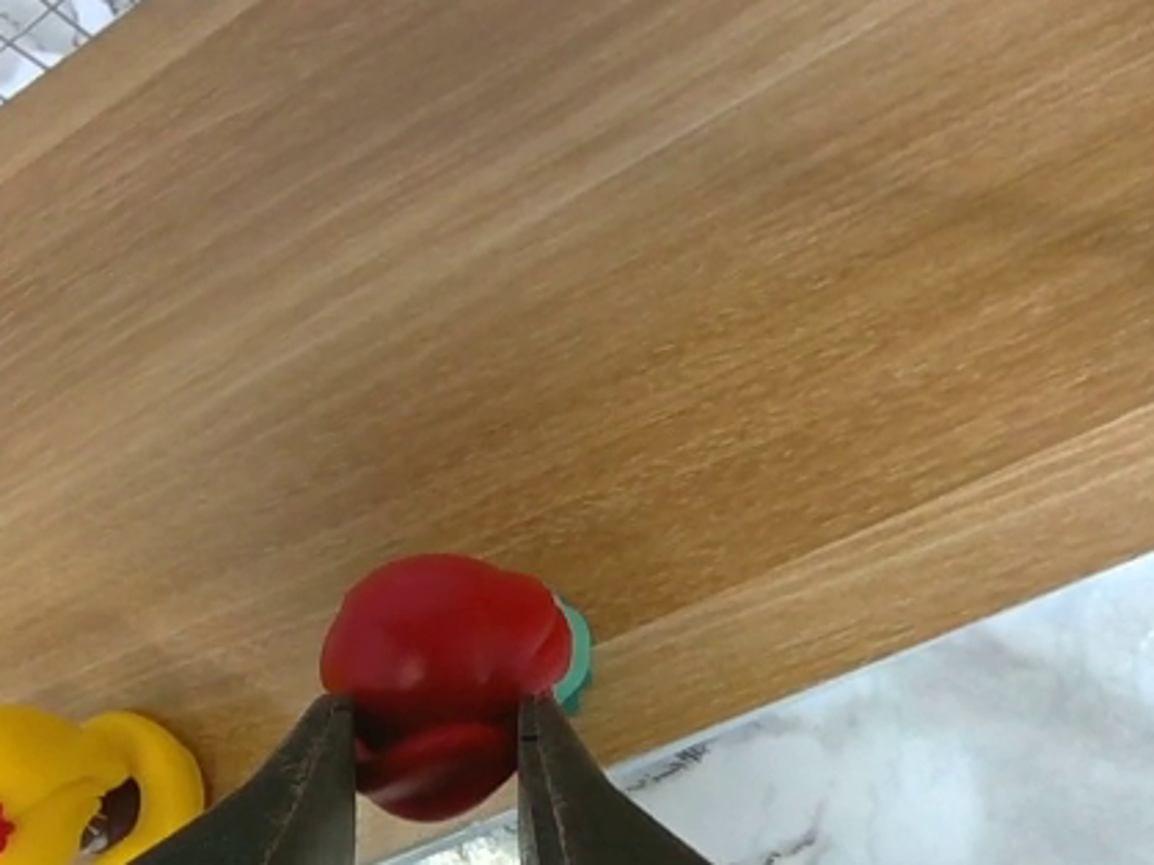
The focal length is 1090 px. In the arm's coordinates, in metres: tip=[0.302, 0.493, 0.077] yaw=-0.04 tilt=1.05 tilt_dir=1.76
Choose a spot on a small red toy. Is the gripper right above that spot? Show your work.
Small red toy: pixel (436, 662)
Spot straight below the gripper: (439, 721)
Error right in the image ≈ 0.003 m
Error up in the image ≈ 0.008 m
Image right, in the arm's axes = (cos(yaw), sin(yaw)) = (cos(-0.04), sin(-0.04)) = (0.999, -0.040)
Image up, in the arm's axes = (-sin(yaw), cos(yaw)) = (0.040, 0.999)
Move = error right · image right + error up · image up = 0.003 · (0.999, -0.040) + 0.008 · (0.040, 0.999) = (0.003, 0.008) m
Goal = tip + move = (0.302, 0.493) + (0.003, 0.008) = (0.305, 0.501) m
Length of the move = √(0.003² + 0.008²) = 0.009 m
Lined up (within 0.02 m)? 0.009 < 0.02, so yes
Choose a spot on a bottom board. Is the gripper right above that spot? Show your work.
Bottom board: pixel (645, 271)
Spot straight below the gripper: (439, 721)
Error right in the image ≈ 0.022 m
Error up in the image ≈ 0.078 m
Image right, in the arm's axes = (cos(yaw), sin(yaw)) = (cos(-0.04), sin(-0.04)) = (0.999, -0.040)
Image up, in the arm's axes = (-sin(yaw), cos(yaw)) = (0.040, 0.999)
Move = error right · image right + error up · image up = 0.022 · (0.999, -0.040) + 0.078 · (0.040, 0.999) = (0.025, 0.077) m
Goal = tip + move = (0.302, 0.493) + (0.025, 0.077) = (0.327, 0.570) m
Length of the move = √(0.025² + 0.077²) = 0.081 m
Lined up (within 0.02 m)? 0.081 ≥ 0.02, so no
